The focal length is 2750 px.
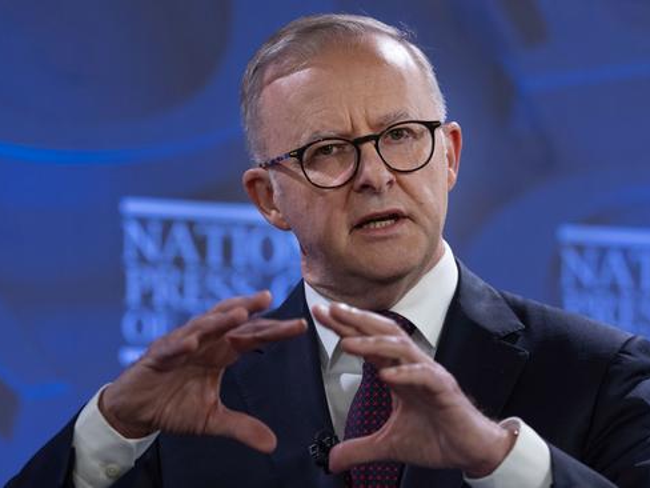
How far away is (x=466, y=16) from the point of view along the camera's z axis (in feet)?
26.2

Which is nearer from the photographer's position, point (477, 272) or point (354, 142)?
point (354, 142)

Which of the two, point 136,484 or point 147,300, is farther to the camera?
point 147,300

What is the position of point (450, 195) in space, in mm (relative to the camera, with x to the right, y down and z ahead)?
(356, -138, 7778)

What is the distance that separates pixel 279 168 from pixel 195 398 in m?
0.96

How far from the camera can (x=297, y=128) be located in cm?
487

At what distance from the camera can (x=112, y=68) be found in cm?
751

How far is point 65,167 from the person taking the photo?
7.35 metres

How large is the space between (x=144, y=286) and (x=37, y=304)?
0.29m

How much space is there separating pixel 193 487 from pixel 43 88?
292cm

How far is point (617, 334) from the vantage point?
467 cm

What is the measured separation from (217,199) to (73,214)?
42 centimetres

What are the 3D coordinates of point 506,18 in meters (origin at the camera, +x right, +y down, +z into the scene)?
(0.53, -0.66, 7.99)

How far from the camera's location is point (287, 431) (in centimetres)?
464

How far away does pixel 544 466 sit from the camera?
3866 mm

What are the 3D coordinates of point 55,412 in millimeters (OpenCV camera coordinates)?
(-696, 435, 7092)

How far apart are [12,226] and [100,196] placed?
277mm

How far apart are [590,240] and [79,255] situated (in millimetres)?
1545

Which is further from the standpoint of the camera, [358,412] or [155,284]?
[155,284]

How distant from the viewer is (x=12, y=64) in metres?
7.35

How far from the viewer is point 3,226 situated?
7150 millimetres
